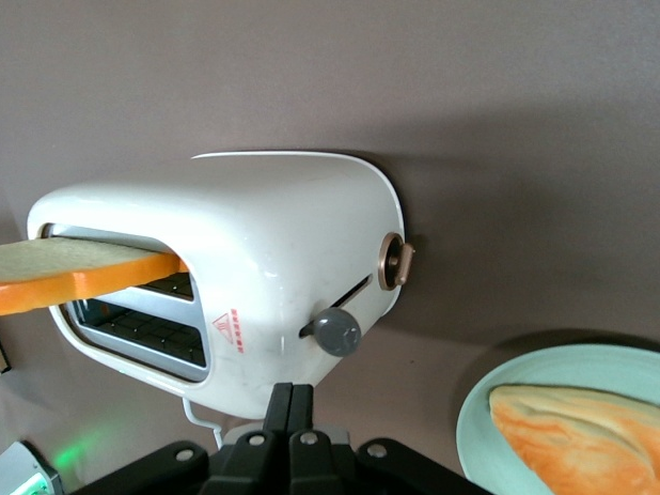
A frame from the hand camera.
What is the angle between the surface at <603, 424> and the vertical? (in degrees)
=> 27
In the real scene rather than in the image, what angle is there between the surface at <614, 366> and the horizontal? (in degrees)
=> 8
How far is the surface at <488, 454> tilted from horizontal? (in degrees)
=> 20
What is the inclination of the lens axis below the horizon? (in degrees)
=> 55
